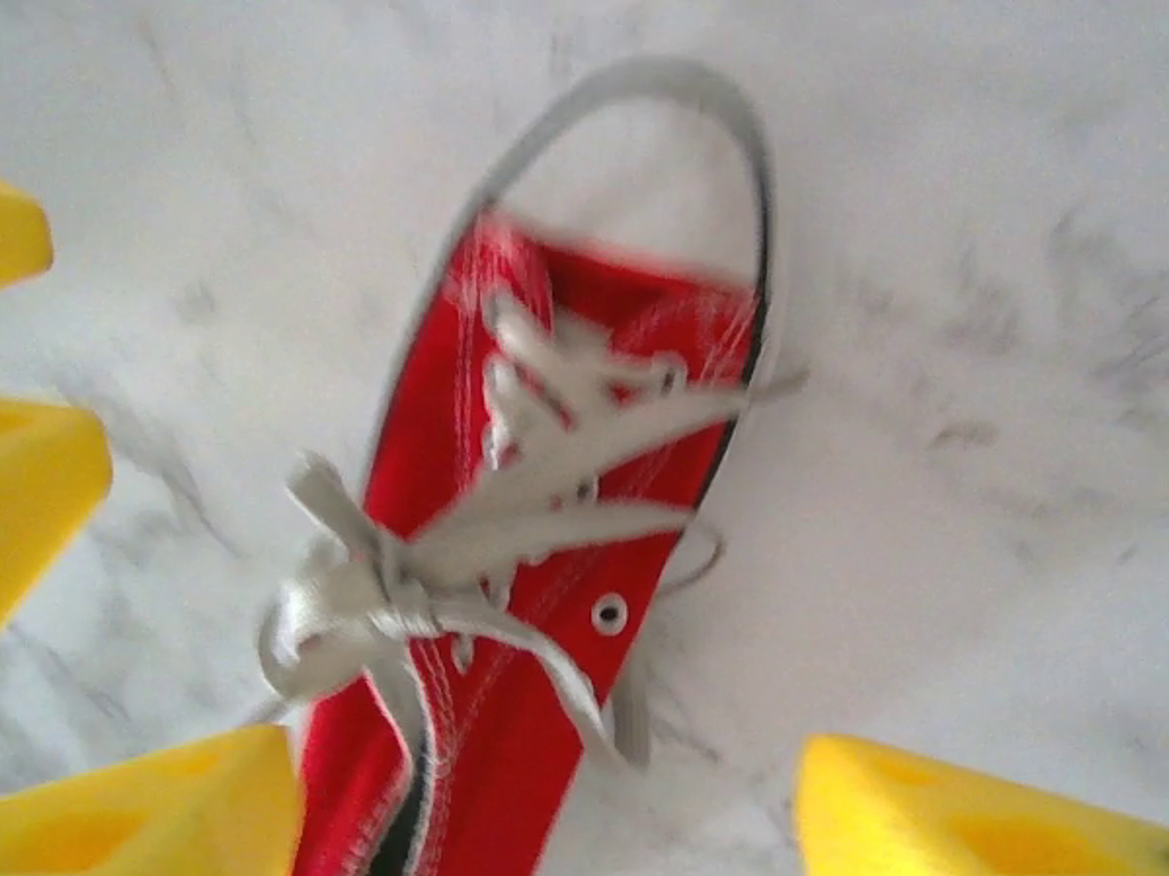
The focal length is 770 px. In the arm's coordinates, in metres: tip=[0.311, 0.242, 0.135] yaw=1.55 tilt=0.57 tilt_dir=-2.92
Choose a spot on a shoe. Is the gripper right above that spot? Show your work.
Shoe: pixel (506, 761)
Spot straight below the gripper: (604, 683)
Error right in the image ≈ -0.022 m
Error up in the image ≈ -0.017 m
Image right, in the arm's axes = (cos(yaw), sin(yaw)) = (cos(1.55), sin(1.55)) = (0.021, 1.000)
Image up, in the arm's axes = (-sin(yaw), cos(yaw)) = (-1.000, 0.021)
Move = error right × image right + error up × image up = -0.022 × (0.021, 1.000) + (-0.017) × (-1.000, 0.021) = (0.017, -0.022) m
New position = tip + move = (0.311, 0.242) + (0.017, -0.022) = (0.328, 0.220) m
Length of the move = √(0.017² + (-0.022)²) = 0.028 m
Lined up (within 0.02 m)? 0.028 ≥ 0.02, so no
